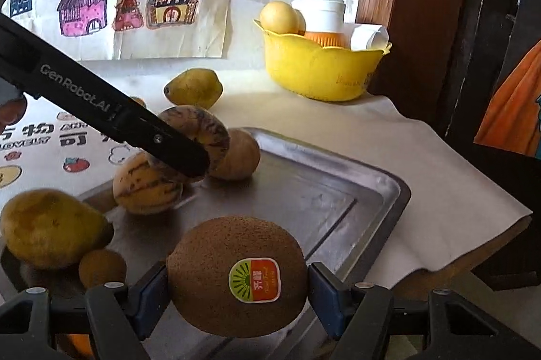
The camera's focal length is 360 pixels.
1. Find which of the tray and the mango-like yellow fruit located at [51, 227] lies farther from the camera. Return JSON.
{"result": "tray"}
2. will need to grip the kiwi, how wide is it
Answer in cm. Return JSON.
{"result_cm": 5.0}
3. I want to know how far the small brown fruit located at [103, 269] is from the camera. Answer in cm. Return JSON.
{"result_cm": 18.9}
4. Where along the depth axis is the kiwi, counting from the camera? Answer in cm. Return JSON.
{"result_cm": 11.9}
